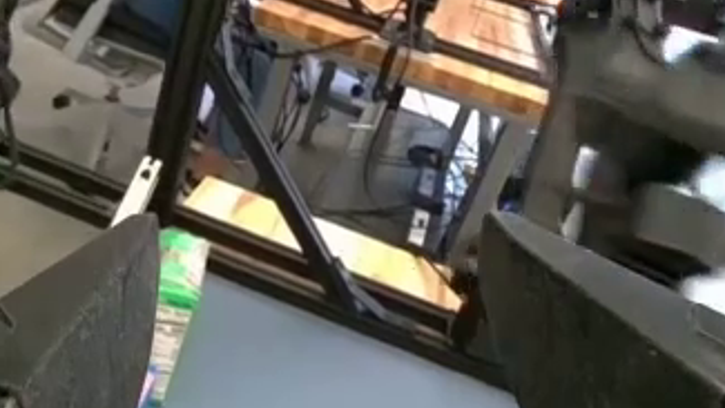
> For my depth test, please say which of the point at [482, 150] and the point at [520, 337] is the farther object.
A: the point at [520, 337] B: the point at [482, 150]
B
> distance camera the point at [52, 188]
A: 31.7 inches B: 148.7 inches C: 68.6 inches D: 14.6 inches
A
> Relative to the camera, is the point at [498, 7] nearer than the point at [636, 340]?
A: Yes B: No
B
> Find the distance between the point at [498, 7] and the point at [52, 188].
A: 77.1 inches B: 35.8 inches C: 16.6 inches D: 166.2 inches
A
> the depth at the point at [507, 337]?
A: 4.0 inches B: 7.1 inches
A
